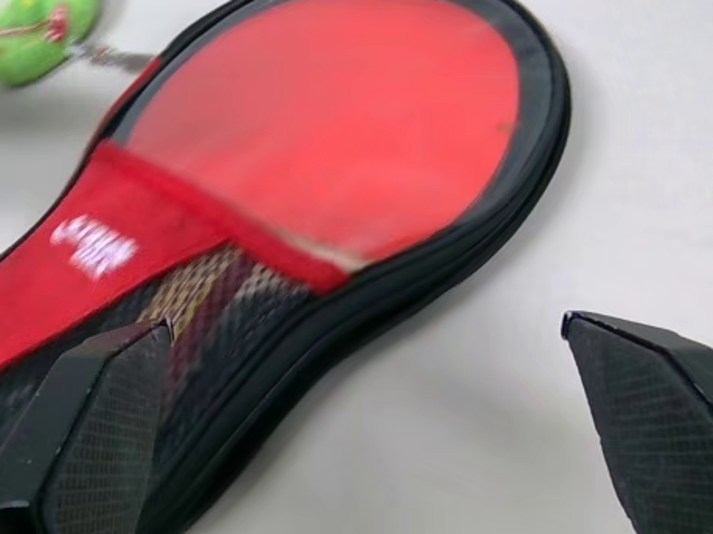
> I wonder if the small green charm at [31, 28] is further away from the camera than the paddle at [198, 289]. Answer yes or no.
Yes.
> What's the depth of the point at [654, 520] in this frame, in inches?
Approximately 3.3 in.
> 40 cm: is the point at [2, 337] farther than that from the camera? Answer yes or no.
No.
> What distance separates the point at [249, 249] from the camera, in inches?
Approximately 7.6 in.
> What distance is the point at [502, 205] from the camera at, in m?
Approximately 0.198 m.
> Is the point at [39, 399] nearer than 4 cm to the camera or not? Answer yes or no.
No.
